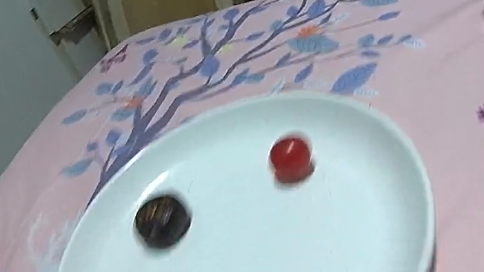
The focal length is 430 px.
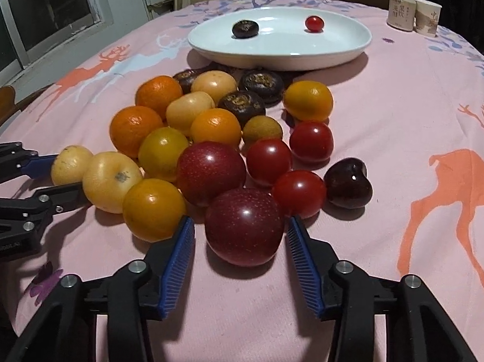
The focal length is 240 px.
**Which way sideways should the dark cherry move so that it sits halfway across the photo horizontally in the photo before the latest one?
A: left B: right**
B

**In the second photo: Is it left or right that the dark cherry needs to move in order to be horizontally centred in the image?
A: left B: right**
A

